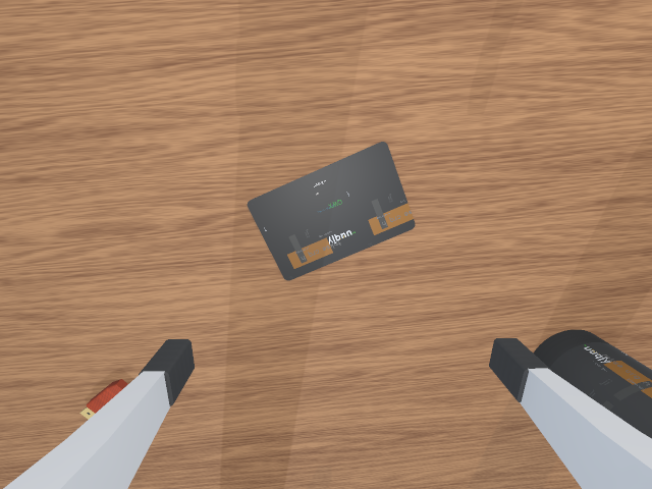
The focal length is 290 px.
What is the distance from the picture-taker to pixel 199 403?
204mm

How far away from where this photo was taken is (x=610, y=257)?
18.6cm

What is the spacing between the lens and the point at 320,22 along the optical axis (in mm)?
145

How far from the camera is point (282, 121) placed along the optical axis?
6.17 inches

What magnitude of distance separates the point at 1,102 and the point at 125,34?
0.074 metres

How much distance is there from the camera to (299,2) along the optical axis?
142 mm

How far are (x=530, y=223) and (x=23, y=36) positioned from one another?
11.29 inches

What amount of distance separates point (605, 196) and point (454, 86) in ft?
0.378

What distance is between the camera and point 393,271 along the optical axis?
0.600ft

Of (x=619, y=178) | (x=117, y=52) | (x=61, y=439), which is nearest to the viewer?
(x=117, y=52)

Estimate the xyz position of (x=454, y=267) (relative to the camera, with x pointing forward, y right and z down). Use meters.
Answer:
(0.184, 0.081, 0.014)

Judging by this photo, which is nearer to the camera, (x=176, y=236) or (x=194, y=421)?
(x=176, y=236)

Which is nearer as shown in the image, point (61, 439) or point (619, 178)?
point (619, 178)

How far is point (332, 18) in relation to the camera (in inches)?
5.70

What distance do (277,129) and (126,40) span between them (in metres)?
0.083

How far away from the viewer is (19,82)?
147 millimetres

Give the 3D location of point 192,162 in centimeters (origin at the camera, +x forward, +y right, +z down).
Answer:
(16.1, -7.3, -4.5)
